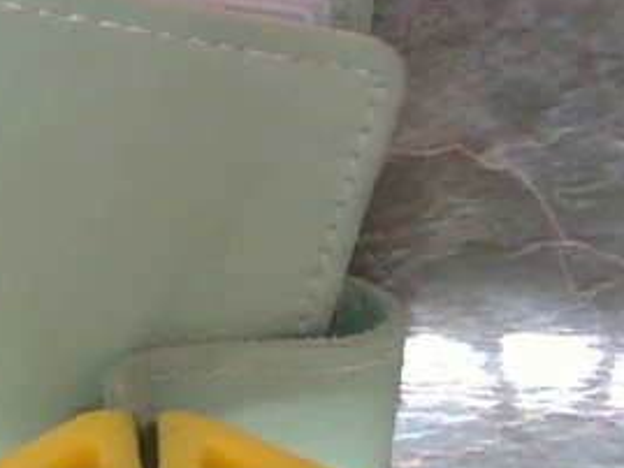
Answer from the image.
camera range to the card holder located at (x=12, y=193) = 0.089m.
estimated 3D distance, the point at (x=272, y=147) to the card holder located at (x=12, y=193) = 0.027m.
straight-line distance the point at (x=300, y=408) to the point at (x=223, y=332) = 0.012m.
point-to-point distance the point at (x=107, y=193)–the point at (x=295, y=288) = 0.023m.
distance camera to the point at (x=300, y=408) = 0.103m.
